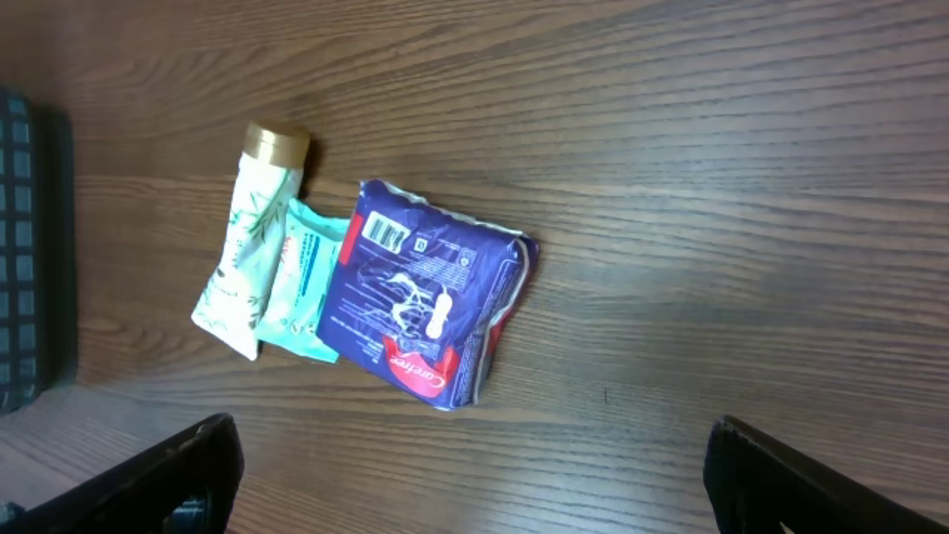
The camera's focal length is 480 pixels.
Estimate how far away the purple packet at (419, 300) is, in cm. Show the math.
Actual size ≈ 12.3 cm
Edge pixels: (389, 382), (452, 214)
Size in pixels = √((452 - 389)² + (382 - 214)²) = 179 px
Distance from the camera = focal length · actual size / size in pixels = 480 · 12.3 / 179 = 33.0 cm
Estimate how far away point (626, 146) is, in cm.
31.9
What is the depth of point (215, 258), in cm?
46.8
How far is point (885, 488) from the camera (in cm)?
27.0
